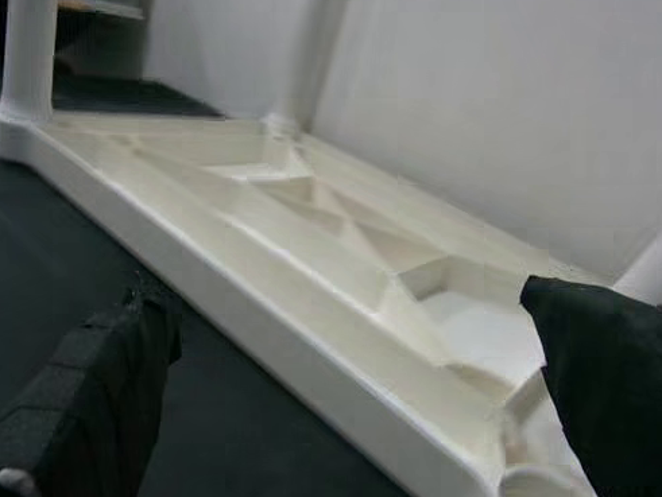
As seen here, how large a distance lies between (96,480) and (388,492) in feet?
0.732

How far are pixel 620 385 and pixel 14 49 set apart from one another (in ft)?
1.655

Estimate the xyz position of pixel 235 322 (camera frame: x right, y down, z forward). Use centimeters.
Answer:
(-5.7, 4.5, 32.7)

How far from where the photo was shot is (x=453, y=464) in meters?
0.256

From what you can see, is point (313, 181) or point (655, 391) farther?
point (313, 181)

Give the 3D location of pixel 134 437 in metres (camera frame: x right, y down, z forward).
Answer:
(-0.029, 0.028, 0.080)

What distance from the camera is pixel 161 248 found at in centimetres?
36.5

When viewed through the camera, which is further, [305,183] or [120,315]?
[305,183]

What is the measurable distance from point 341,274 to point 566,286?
0.291 metres

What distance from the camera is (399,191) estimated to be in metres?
0.627

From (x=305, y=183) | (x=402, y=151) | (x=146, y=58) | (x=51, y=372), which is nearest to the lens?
(x=51, y=372)

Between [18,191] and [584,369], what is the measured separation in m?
0.439

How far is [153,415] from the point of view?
0.292ft

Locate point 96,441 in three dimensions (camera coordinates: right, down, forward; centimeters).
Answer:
(-2.9, 2.4, 6.7)

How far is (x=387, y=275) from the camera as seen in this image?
14.68 inches

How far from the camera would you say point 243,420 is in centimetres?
27.3

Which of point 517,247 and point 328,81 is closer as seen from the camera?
point 517,247

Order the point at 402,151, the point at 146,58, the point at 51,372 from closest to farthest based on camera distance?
the point at 51,372 < the point at 402,151 < the point at 146,58

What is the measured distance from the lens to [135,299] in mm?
93

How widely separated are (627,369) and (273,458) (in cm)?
21.1

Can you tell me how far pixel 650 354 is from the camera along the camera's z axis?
7.3cm

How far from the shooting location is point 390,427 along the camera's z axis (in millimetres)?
274

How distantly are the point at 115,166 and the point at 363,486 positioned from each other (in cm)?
32.3
